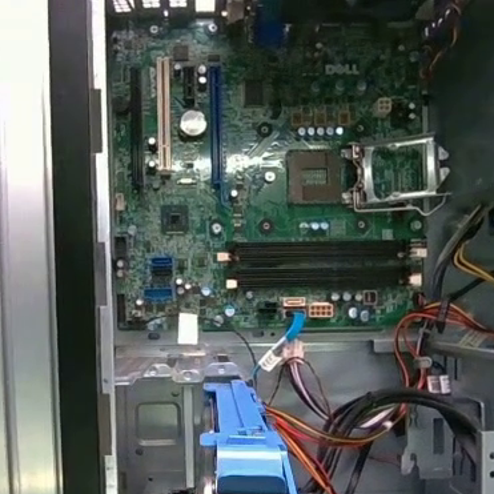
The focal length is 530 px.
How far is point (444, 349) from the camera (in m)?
0.382
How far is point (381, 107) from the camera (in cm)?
40.6
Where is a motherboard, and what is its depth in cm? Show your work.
Position in the image: (243, 224)
Edges: (267, 47), (267, 326)
Apparent size = 326 - 47 = 279 px
Physical size ~ 22.2 cm
Depth = focal length * physical size / apparent size = 530 * 22.2 / 279 = 42.2 cm
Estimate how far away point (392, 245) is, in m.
0.416
